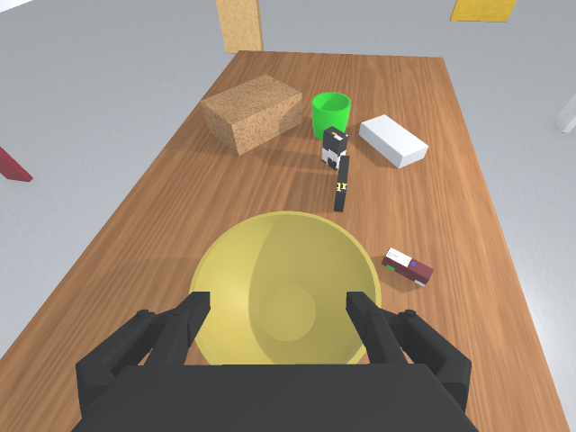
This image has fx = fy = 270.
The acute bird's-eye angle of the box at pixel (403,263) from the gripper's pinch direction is 37 degrees.
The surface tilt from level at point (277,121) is 90 degrees.
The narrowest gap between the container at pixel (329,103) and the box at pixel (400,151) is 2.3 cm.
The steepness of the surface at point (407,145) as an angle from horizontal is 0 degrees.
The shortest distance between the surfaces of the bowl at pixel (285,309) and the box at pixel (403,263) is 5.8 cm.
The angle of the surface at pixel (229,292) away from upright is 40 degrees.
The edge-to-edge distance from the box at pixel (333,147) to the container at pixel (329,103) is 3.7 cm.
